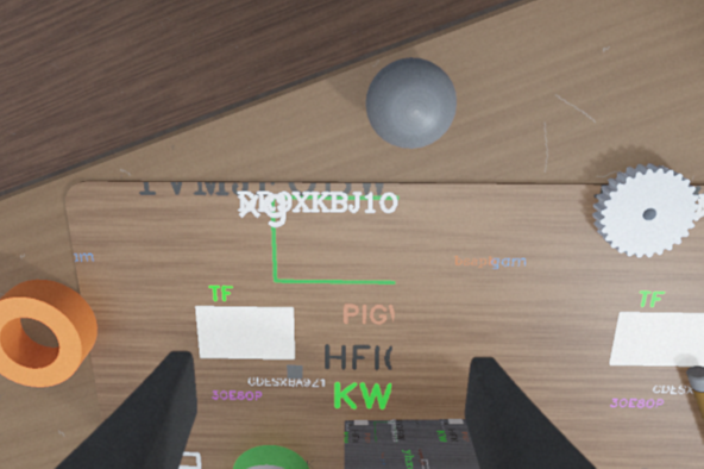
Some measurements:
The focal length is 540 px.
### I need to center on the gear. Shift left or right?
right

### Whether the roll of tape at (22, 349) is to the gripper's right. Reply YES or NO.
NO

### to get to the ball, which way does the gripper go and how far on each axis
31 millimeters to the right / 41 millimeters up / 119 millimeters forward

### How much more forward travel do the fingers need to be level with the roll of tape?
about 148 millimeters

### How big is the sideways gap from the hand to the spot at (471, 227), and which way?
71 millimeters to the right

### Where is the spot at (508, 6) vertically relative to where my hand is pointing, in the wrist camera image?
78 millimeters up

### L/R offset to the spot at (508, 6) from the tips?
79 millimeters to the right

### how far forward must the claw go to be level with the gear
about 145 millimeters

